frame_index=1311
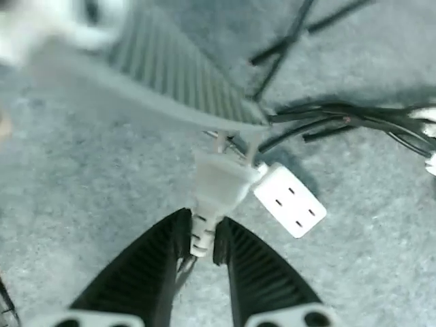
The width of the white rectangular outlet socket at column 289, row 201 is 30 millimeters.
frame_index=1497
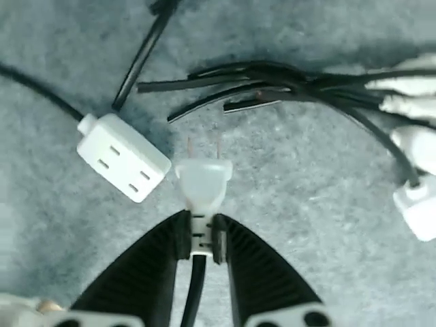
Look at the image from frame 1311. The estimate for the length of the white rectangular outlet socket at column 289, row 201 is 49 millimeters.
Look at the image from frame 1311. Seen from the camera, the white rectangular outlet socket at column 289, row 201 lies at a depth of 208 millimeters.
